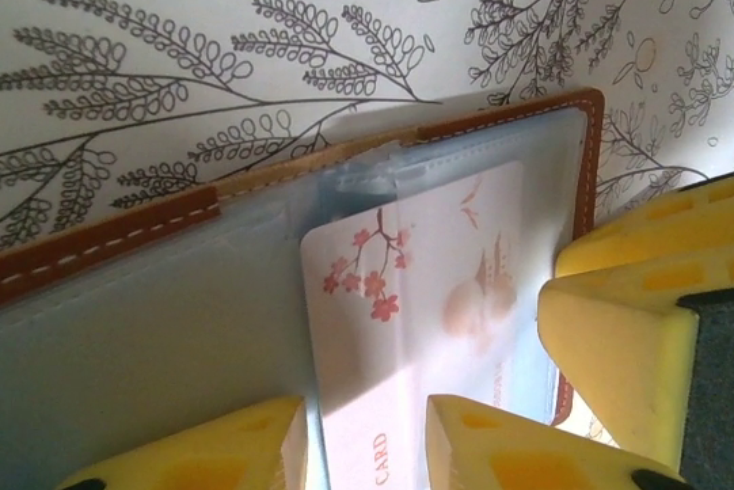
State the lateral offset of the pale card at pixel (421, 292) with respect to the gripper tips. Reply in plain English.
Approximately 1.1 centimetres right.
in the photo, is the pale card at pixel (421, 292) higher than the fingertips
Yes.
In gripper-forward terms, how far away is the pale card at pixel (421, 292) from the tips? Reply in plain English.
It's 1.9 centimetres.
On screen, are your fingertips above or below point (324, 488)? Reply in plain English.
In the photo, the fingertips are above point (324, 488).
